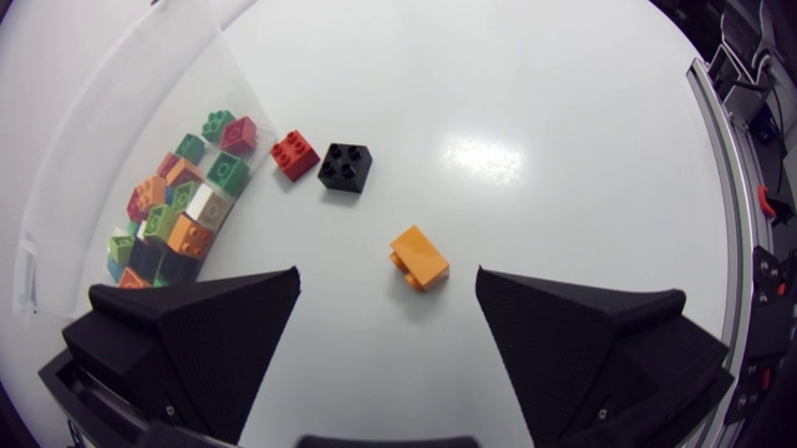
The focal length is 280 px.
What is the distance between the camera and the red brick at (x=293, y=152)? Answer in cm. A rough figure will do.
22
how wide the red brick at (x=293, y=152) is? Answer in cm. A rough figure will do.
3
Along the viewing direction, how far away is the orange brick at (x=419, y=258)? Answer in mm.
154
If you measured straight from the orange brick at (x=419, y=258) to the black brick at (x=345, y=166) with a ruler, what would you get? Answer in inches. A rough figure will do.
4
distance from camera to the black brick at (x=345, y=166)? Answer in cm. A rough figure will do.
20
